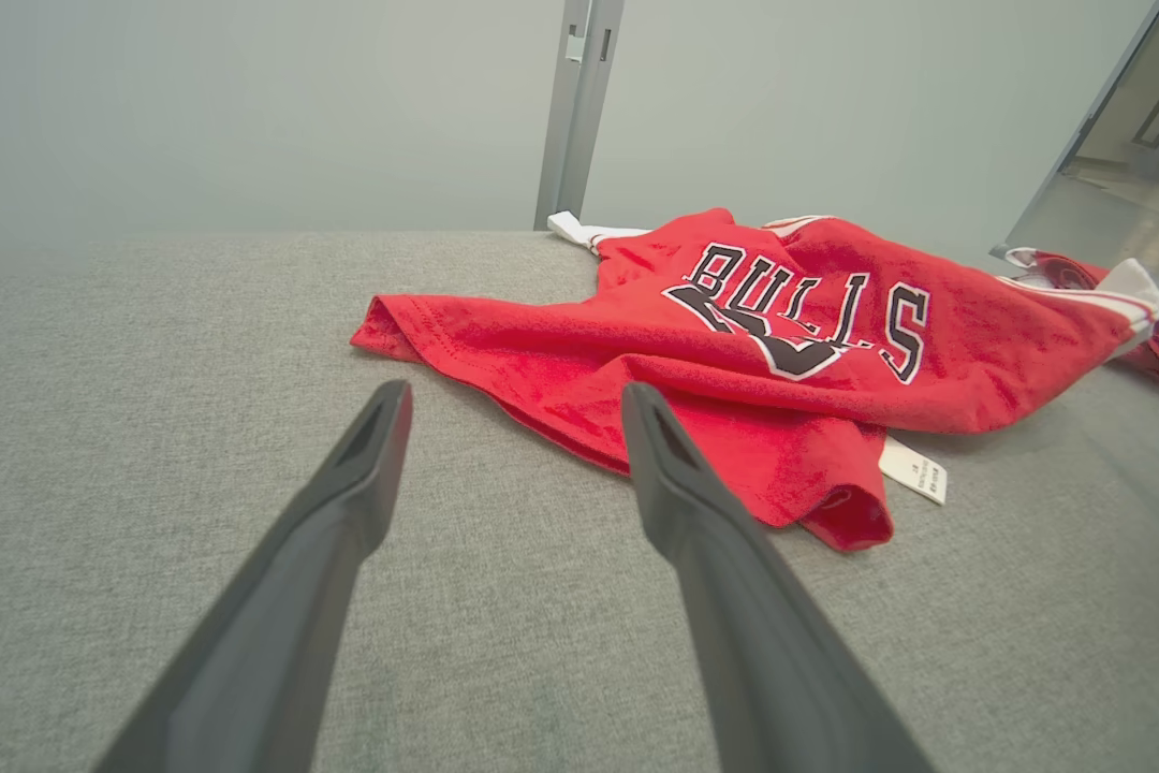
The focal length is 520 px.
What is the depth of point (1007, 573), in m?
0.209
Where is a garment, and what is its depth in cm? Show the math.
Location: (822, 361)
Edge pixels: (366, 315), (1030, 411)
Size in the image = √((1030 - 366)² + (411 - 315)²) = 671 px
Physical size ≈ 34.3 cm
Distance = focal length × physical size / size in the image = 520 × 34.3 / 671 = 26.6 cm
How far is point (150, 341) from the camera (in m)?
0.260
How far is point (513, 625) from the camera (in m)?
0.170
